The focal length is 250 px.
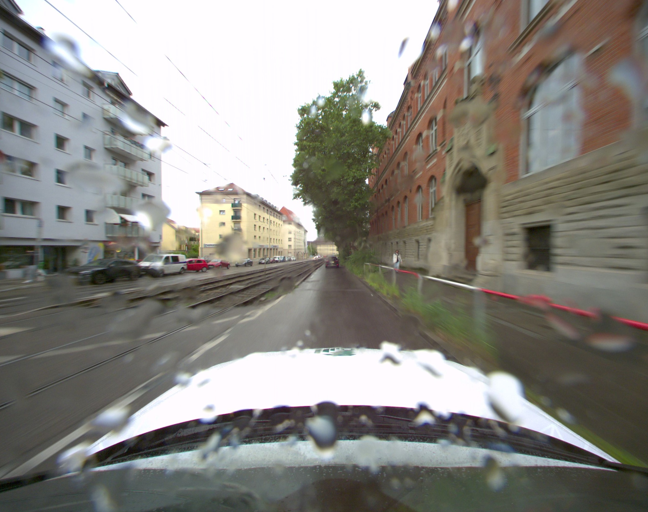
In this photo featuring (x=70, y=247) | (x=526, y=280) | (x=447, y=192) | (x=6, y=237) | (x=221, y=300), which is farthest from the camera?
(x=70, y=247)

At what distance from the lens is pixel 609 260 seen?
4817mm

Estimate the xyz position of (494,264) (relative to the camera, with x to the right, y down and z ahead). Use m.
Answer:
(5.68, 0.29, 8.09)

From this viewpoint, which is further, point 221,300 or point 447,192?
point 447,192

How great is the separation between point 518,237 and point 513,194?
136 centimetres

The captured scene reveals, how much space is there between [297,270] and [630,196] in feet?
82.7

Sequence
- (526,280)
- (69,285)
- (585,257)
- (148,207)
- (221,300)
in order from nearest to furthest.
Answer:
(585,257) < (526,280) < (221,300) < (69,285) < (148,207)

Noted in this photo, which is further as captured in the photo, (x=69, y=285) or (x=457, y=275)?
(x=69, y=285)

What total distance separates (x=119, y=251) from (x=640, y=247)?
111 ft

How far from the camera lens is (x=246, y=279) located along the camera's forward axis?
17.7 meters

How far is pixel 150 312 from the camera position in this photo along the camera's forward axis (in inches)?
287

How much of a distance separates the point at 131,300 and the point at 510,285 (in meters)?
13.5

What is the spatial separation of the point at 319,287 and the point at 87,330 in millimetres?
8202

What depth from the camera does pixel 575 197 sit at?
5.52 metres

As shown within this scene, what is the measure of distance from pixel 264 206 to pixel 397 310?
69169 millimetres

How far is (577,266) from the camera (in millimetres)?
5493

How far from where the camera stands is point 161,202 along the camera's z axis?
30821 mm

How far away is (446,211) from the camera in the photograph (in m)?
12.0

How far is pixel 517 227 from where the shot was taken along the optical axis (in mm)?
7409

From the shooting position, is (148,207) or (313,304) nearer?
(313,304)

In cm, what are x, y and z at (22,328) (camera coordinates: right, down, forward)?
(-670, 160, 575)

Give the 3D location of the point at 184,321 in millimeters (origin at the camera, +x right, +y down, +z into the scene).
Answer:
(-3323, 1531, 6025)

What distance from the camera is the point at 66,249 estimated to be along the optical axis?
21715 millimetres
